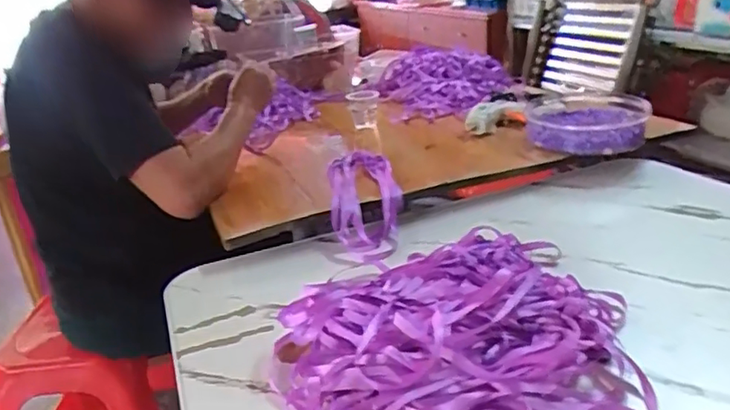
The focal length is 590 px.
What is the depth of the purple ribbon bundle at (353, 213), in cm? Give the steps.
Edges: (362, 150), (370, 261)
Actual span ≈ 16.3 cm
Apparent span = √((370 − 362)² + (261 − 150)²) = 111 px
Distance from the camera = focal length × actual span ÷ apparent span = 590 × 16.3 ÷ 111 = 86.6 cm
